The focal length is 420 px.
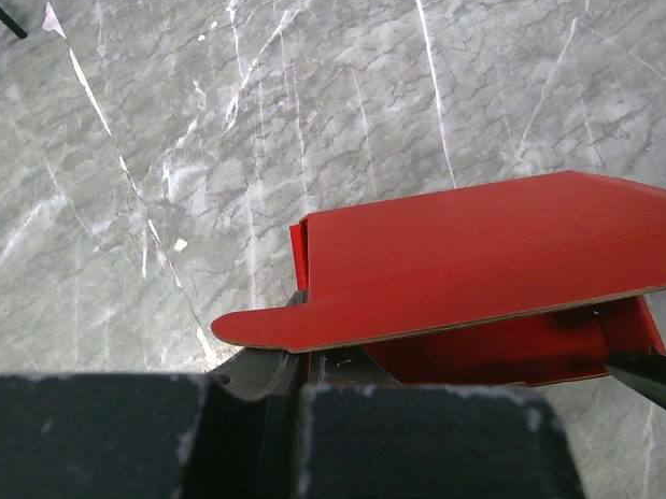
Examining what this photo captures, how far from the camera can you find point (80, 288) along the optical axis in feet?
0.671

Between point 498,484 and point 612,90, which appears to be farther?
point 612,90

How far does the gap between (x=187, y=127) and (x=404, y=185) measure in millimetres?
118

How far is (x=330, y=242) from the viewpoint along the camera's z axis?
0.514 feet

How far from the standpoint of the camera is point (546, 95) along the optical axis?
0.728ft

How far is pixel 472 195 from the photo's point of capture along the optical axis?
18.8cm

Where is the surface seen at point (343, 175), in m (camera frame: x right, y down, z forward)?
(0.005, -0.037, 0.214)

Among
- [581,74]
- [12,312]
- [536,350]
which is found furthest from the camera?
[581,74]

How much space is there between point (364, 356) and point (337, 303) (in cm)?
1.8

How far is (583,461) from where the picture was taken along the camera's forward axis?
17.8cm

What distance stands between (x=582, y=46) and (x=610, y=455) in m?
0.206

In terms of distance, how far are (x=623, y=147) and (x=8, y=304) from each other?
318mm

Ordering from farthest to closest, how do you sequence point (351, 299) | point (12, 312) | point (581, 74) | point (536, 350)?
point (581, 74), point (12, 312), point (536, 350), point (351, 299)

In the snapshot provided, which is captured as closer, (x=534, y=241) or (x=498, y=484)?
(x=498, y=484)

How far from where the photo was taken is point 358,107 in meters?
0.224

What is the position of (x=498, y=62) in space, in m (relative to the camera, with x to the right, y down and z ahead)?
(0.090, -0.101, 0.228)

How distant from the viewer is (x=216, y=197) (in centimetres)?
21.4

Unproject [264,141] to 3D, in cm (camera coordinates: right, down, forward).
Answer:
(-3.6, -5.7, 22.1)

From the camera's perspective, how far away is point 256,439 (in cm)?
5.0

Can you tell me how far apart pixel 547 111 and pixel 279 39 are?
150 millimetres

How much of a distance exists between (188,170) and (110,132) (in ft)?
0.166

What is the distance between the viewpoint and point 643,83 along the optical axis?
0.222 m

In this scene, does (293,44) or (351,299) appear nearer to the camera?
(351,299)
